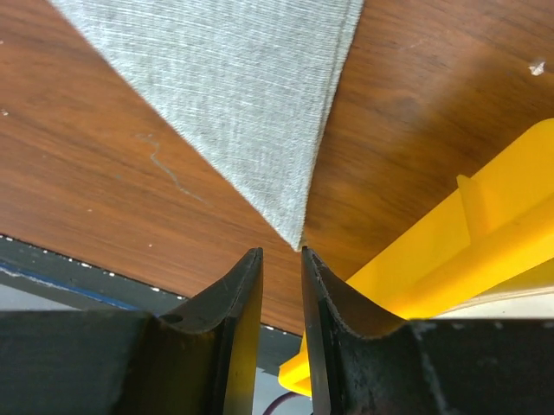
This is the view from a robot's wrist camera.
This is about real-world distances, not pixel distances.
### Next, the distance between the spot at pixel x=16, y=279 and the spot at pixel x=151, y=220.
22.7 cm

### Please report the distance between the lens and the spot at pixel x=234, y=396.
7.0 cm

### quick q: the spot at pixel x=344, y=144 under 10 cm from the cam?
no

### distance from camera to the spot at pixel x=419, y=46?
12.2 cm

